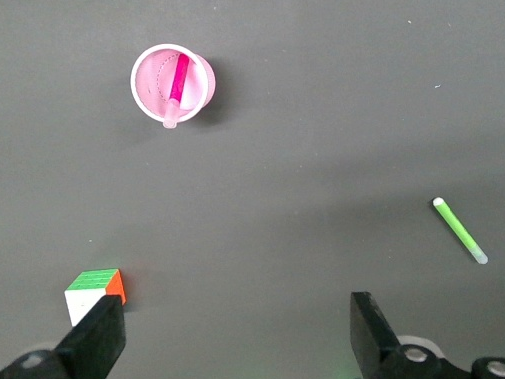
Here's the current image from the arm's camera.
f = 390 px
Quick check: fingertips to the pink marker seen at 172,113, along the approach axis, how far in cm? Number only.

29.8

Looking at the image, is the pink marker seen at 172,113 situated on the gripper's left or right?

left

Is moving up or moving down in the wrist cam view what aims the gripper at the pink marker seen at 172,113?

up

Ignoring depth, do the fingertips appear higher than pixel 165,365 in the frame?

yes

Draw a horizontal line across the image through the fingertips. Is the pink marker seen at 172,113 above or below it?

above

